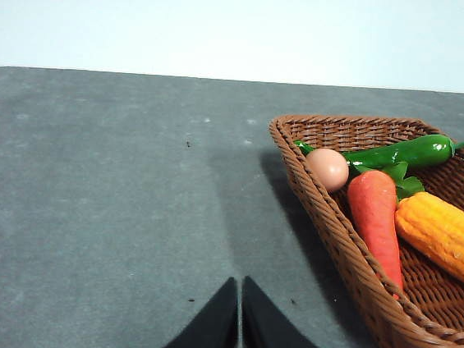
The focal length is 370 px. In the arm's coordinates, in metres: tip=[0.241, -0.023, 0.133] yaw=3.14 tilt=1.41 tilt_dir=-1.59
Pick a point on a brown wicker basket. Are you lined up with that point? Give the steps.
Brown wicker basket: at (356, 271)
Where the gripper would land, going straight down: below the picture
Offset right in the picture ≈ 0.074 m
Offset up in the picture ≈ 0.080 m
Picture right, in the arm's axes = (cos(yaw), sin(yaw)) = (cos(3.14), sin(3.14)) = (-1.000, 0.002)
Picture up, in the arm's axes = (-sin(yaw), cos(yaw)) = (-0.002, -1.000)
Move = offset right · picture right + offset up · picture up = 0.074 · (-1.000, 0.002) + 0.080 · (-0.002, -1.000) = (-0.074, -0.080) m
Target = tip + move = (0.241, -0.023) + (-0.074, -0.080) = (0.167, -0.103) m
Length of the move = √((-0.074)² + (-0.080)²) = 0.109 m
Lined up (within 0.02 m)? 0.109 ≥ 0.02, so no
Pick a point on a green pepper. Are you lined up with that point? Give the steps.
Green pepper: at (398, 153)
Where the gripper would land, going straight down: below the picture
Offset right in the picture ≈ 0.169 m
Offset up in the picture ≈ 0.267 m
Picture right, in the arm's axes = (cos(yaw), sin(yaw)) = (cos(3.14), sin(3.14)) = (-1.000, 0.002)
Picture up, in the arm's axes = (-sin(yaw), cos(yaw)) = (-0.002, -1.000)
Move = offset right · picture right + offset up · picture up = 0.169 · (-1.000, 0.002) + 0.267 · (-0.002, -1.000) = (-0.170, -0.267) m
Target = tip + move = (0.241, -0.023) + (-0.170, -0.267) = (0.071, -0.290) m
Length of the move = √((-0.170)² + (-0.267)²) = 0.317 m
Lined up (within 0.02 m)? 0.317 ≥ 0.02, so no
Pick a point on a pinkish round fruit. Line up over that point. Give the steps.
Pinkish round fruit: at (328, 169)
Where the gripper would land, going straight down: below the picture
Offset right in the picture ≈ 0.089 m
Offset up in the picture ≈ 0.230 m
Picture right, in the arm's axes = (cos(yaw), sin(yaw)) = (cos(3.14), sin(3.14)) = (-1.000, 0.002)
Picture up, in the arm's axes = (-sin(yaw), cos(yaw)) = (-0.002, -1.000)
Move = offset right · picture right + offset up · picture up = 0.089 · (-1.000, 0.002) + 0.230 · (-0.002, -1.000) = (-0.089, -0.230) m
Target = tip + move = (0.241, -0.023) + (-0.089, -0.230) = (0.152, -0.253) m
Length of the move = √((-0.089)² + (-0.230)²) = 0.247 m
Already lined up (within 0.02 m)? 0.247 ≥ 0.02, so no
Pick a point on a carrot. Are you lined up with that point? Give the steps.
Carrot: at (376, 217)
Where the gripper would land, going straight down: below the picture
Offset right in the picture ≈ 0.115 m
Offset up in the picture ≈ 0.161 m
Picture right, in the arm's axes = (cos(yaw), sin(yaw)) = (cos(3.14), sin(3.14)) = (-1.000, 0.002)
Picture up, in the arm's axes = (-sin(yaw), cos(yaw)) = (-0.002, -1.000)
Move = offset right · picture right + offset up · picture up = 0.115 · (-1.000, 0.002) + 0.161 · (-0.002, -1.000) = (-0.115, -0.161) m
Target = tip + move = (0.241, -0.023) + (-0.115, -0.161) = (0.126, -0.184) m
Length of the move = √((-0.115)² + (-0.161)²) = 0.198 m
Lined up (within 0.02 m)? 0.198 ≥ 0.02, so no
